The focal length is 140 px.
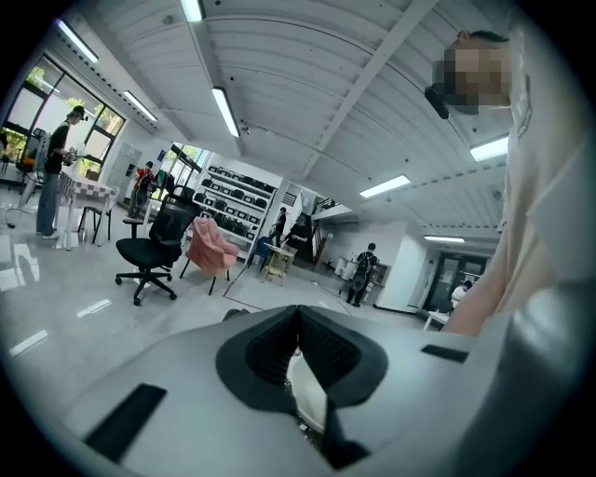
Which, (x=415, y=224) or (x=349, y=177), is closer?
(x=349, y=177)

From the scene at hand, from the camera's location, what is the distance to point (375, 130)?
1567 mm

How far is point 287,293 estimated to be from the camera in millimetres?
2673

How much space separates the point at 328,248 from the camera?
6.384 m

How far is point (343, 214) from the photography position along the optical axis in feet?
16.599

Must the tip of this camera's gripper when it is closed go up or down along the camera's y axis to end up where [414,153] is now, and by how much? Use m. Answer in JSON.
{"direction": "up", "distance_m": 1.344}

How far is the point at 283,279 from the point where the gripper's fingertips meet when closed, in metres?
3.520

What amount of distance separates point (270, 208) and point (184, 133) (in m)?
3.437

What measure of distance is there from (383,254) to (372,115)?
3.849 m

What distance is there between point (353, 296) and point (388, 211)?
8.891ft

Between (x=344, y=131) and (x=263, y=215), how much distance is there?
8.149 feet

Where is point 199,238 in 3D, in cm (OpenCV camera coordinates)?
(-120.6, 0.8, 154.1)

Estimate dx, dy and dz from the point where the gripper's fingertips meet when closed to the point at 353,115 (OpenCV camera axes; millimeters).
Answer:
(762, -1733, 1379)

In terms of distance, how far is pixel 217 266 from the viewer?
1.634 meters

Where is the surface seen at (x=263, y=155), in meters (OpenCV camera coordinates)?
(-0.928, -2.271, 3.450)

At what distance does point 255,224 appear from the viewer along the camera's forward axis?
3.421 metres

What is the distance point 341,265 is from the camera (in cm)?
518.5

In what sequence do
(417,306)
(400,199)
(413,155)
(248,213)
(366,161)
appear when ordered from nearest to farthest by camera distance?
(413,155), (366,161), (400,199), (248,213), (417,306)

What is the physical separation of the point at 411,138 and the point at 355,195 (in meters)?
2.432

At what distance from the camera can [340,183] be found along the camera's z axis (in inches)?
137.67

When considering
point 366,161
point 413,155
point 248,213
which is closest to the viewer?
point 413,155

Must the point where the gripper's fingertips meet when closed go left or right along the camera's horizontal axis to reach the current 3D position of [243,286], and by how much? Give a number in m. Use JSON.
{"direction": "left", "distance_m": 0.907}

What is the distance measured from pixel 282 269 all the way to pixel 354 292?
2036mm

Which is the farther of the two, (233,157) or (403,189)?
(233,157)

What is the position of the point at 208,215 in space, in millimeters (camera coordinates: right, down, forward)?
(-2292, -585, 3250)

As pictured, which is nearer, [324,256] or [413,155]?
[413,155]

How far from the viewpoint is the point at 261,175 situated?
567.3 centimetres
